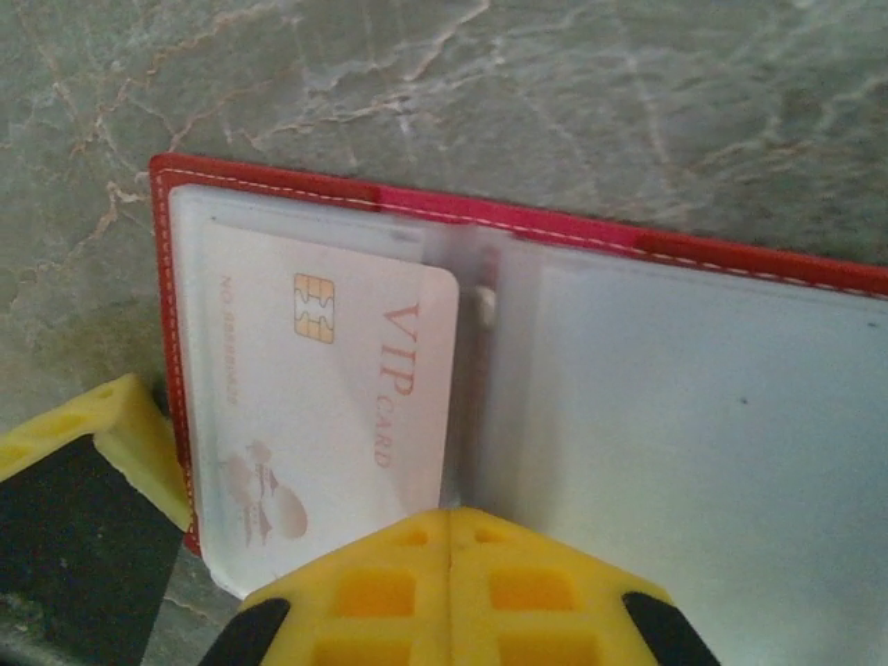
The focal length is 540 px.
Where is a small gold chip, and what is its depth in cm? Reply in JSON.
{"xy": [314, 307], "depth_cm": 10.0}
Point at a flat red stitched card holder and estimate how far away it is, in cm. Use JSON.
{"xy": [583, 233], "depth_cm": 7.8}
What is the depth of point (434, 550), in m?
0.075
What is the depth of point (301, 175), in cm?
10.0
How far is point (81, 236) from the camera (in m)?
0.145
